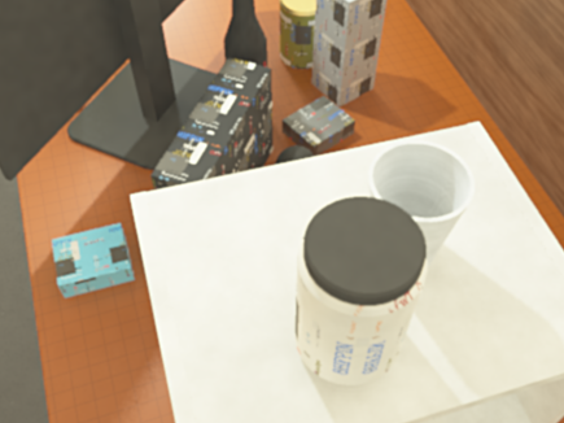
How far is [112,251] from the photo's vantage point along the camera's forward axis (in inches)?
31.46

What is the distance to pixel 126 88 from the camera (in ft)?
3.32

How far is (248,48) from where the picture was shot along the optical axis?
0.86 metres

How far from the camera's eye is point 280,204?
2.006 feet

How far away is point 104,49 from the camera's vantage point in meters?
0.83

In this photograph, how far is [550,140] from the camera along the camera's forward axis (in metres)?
0.86

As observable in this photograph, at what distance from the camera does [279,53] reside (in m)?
1.08

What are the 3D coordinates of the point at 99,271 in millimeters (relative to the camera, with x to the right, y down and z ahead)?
(-223, 74, 780)

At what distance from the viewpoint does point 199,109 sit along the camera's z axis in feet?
2.56

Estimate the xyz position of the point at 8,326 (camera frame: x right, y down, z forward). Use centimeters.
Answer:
(-72.1, 30.4, 169.1)

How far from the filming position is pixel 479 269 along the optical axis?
56.5 cm

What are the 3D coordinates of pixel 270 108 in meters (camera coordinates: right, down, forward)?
(-0.015, -0.141, 0.873)
